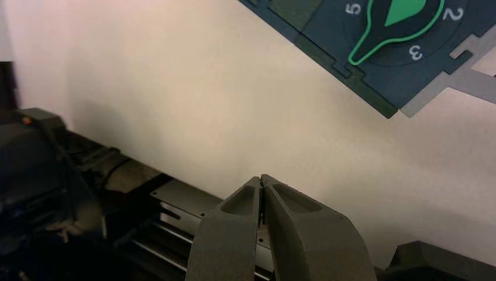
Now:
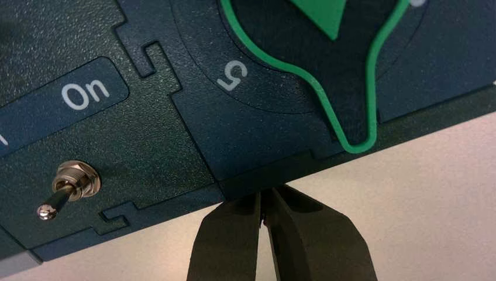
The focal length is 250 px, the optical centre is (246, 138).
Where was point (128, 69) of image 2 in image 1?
out of view
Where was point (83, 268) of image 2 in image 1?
[251, 122]
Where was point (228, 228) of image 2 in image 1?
on the gripper
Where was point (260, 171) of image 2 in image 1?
moved
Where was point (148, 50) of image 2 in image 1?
out of view
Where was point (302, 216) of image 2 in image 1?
on the gripper
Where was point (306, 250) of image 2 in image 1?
on the gripper
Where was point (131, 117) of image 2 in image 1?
out of view
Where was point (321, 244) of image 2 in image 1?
on the gripper
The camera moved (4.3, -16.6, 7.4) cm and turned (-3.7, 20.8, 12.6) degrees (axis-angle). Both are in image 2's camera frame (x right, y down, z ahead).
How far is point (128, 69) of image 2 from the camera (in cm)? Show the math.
In image 1: out of view, so can't triangulate
Depth by eye ≈ 7.9 cm
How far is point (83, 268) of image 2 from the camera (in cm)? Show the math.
In image 1: (251, 122)
Lens distortion: small
Without the rotation = (251, 122) rotated by (3.7, -20.8, -12.6) degrees = (151, 114)
Parallax in y = 114 − 268 = -154 px
Pixels from centre = 114 − 138 = -24 px
Depth = (focal length × move down − pixels from centre × move ahead) / parallax = (250 × (-16.6) − (-24) × 7.4) / (-154) = (-4150 − (-177.6)) / (-154) = -3972.4 / (-154) = 25.8 cm
